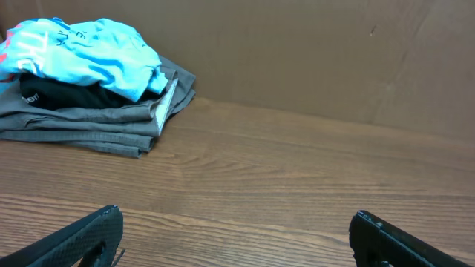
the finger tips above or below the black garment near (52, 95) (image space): below
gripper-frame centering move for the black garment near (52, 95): 27.0 centimetres to the left, 2.9 centimetres down
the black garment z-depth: 34.6 centimetres
